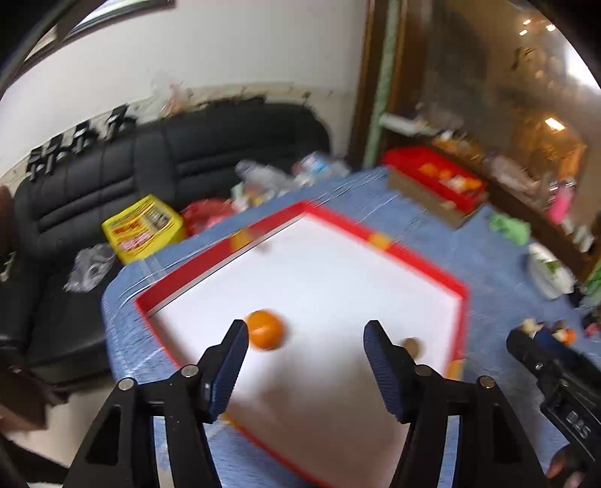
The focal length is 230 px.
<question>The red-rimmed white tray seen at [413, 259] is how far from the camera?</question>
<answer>It's 27.0 centimetres away.</answer>
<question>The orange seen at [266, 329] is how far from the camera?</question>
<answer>It's 16.5 centimetres away.</answer>
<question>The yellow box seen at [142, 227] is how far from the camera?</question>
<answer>It's 63.1 centimetres away.</answer>
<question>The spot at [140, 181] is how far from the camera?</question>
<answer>It's 76.5 centimetres away.</answer>
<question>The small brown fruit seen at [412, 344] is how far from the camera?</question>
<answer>It's 18.7 centimetres away.</answer>
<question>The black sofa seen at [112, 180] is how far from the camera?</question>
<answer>It's 68.9 centimetres away.</answer>
